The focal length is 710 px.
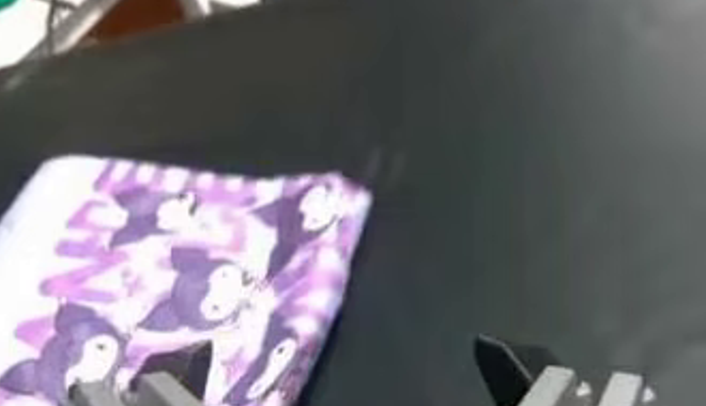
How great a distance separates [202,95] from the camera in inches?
20.91

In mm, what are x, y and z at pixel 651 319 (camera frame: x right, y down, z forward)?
(107, 42, 261)

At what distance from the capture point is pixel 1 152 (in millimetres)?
586

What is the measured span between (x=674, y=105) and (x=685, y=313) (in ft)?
0.409

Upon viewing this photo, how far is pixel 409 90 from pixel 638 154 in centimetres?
15.1

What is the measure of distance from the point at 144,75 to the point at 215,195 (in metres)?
0.281

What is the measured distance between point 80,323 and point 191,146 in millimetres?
196

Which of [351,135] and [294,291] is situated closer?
[294,291]

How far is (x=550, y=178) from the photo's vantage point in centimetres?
33.5

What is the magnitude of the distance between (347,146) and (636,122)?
0.155 metres

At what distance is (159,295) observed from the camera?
1.032 feet

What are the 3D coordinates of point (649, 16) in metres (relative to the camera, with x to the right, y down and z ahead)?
(0.167, -0.106, 0.406)

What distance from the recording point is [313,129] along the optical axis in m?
0.438

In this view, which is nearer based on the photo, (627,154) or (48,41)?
(627,154)

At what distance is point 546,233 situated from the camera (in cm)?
30.9

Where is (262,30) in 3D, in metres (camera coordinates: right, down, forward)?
(-0.077, -0.144, 0.582)

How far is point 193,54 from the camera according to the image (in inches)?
23.51

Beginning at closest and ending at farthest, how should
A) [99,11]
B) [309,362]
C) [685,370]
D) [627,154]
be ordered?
[685,370]
[309,362]
[627,154]
[99,11]

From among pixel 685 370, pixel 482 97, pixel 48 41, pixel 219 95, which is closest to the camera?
pixel 685 370

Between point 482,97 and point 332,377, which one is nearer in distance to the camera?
point 332,377

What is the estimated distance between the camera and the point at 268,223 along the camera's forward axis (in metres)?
0.344

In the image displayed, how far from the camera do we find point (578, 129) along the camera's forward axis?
354mm

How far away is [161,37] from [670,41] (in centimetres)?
45.2
